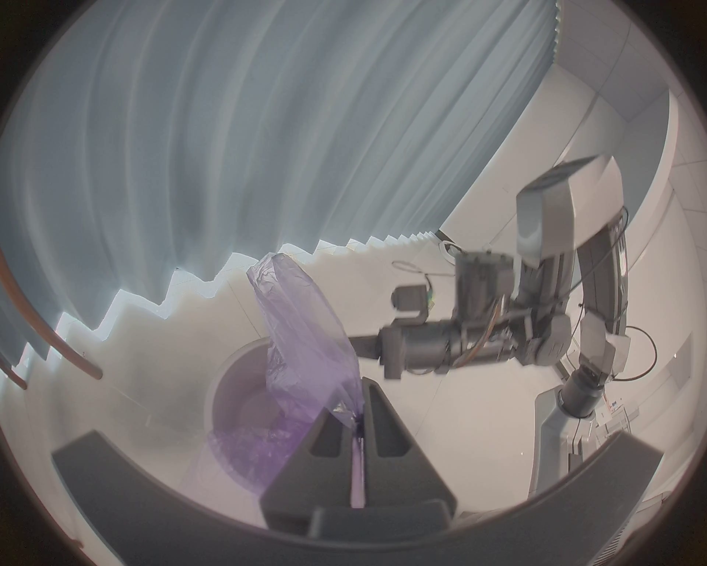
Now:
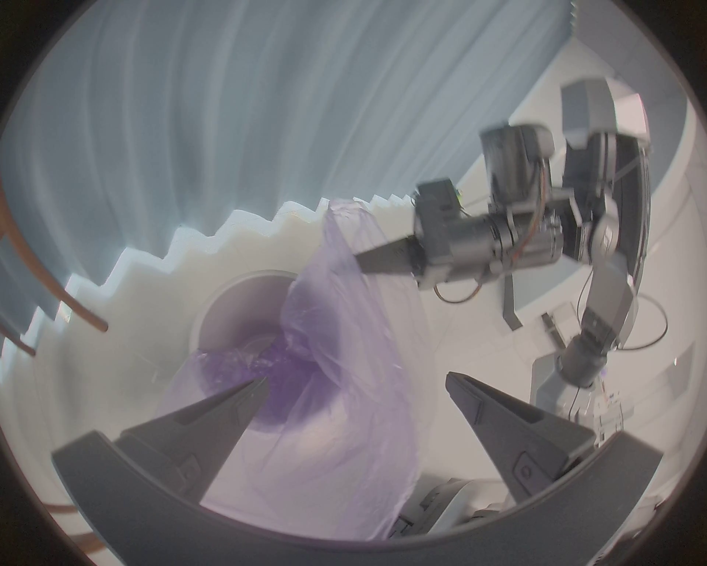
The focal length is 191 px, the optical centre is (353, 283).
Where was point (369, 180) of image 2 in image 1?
[365, 222]
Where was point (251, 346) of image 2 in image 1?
[254, 401]
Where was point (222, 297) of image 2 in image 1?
[231, 367]
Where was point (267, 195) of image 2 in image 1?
[265, 240]
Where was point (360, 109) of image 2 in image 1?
[360, 156]
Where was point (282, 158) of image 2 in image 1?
[283, 205]
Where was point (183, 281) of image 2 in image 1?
[180, 329]
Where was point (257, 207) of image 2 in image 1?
[255, 251]
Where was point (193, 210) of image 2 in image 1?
[191, 255]
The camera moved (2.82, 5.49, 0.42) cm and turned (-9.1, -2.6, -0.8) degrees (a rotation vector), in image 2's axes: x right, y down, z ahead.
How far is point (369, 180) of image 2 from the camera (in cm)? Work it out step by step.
In image 1: (365, 222)
Lens distortion: too large to triangulate
Estimated depth ≈ 86.5 cm
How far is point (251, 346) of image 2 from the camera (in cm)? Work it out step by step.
In image 1: (254, 401)
Lens distortion: too large to triangulate
Estimated depth ≈ 39.1 cm
